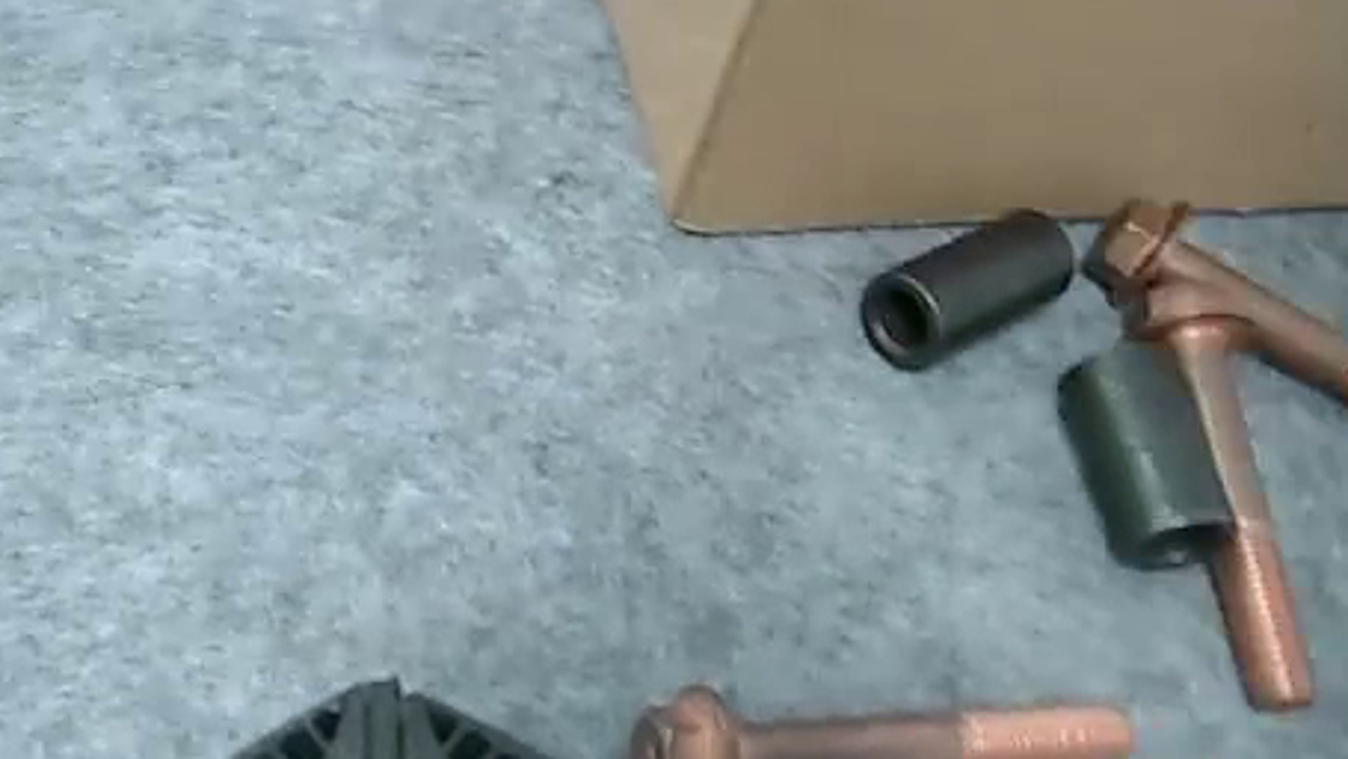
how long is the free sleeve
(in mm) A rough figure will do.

about 39 millimeters

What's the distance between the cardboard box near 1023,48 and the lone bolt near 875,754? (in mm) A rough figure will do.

about 116 millimeters

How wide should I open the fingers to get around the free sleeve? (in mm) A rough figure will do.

about 17 millimeters

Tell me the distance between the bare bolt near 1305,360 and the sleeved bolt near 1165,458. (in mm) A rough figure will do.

about 51 millimeters

